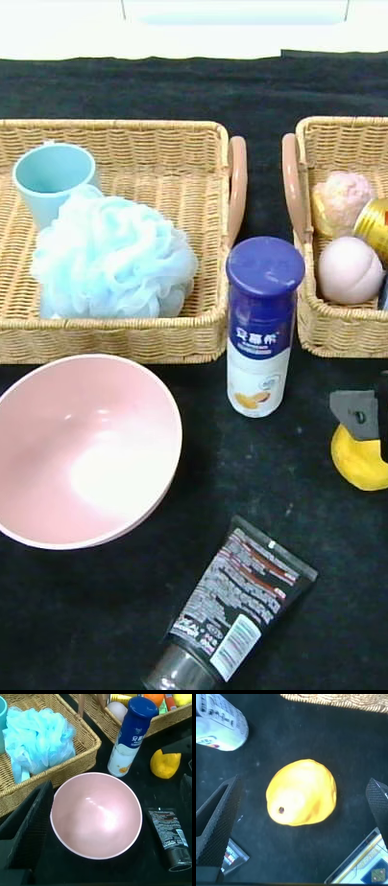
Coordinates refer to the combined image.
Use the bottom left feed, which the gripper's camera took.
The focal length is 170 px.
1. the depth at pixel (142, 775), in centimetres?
Roughly 41.6 centimetres from the viewpoint.
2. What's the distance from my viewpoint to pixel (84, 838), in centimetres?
Somewhere near 30.8 centimetres.
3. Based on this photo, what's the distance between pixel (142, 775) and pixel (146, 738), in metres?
Straight line: 0.133 metres.
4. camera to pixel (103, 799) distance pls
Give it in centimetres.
34.1 centimetres from the camera.
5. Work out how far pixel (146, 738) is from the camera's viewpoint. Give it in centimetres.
Close to 48.4 centimetres.
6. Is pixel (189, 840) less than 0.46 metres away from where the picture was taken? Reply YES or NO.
YES
